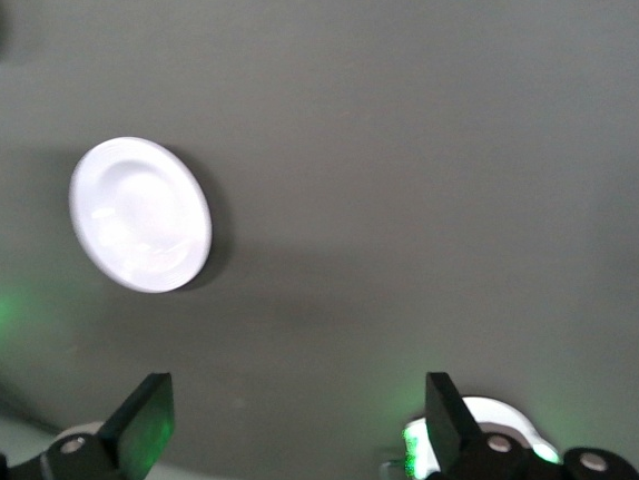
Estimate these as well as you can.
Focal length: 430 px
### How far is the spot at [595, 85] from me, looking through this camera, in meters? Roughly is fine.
That's 0.42 m.

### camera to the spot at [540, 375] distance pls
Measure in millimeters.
Depth: 529 mm.

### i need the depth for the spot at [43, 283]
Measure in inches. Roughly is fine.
That's 29 in.

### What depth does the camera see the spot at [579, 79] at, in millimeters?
About 421 mm from the camera.

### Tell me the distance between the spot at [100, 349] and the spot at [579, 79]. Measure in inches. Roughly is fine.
It's about 31 in.

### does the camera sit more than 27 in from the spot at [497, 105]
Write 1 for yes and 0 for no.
0

